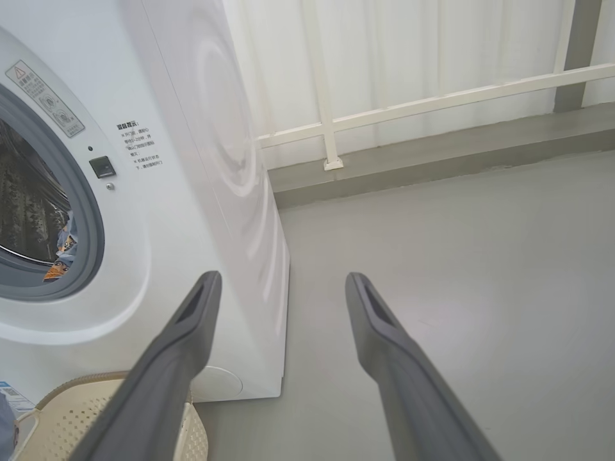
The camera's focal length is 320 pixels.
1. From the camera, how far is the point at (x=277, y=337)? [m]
Roughly 0.583 m.
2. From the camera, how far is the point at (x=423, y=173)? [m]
Roughly 1.170 m.
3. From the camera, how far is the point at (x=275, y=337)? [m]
Roughly 0.562 m.
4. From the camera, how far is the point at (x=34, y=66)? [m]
Roughly 0.279 m.
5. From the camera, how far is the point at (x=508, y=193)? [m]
Roughly 1.022 m.
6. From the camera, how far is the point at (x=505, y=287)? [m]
Roughly 0.701 m.
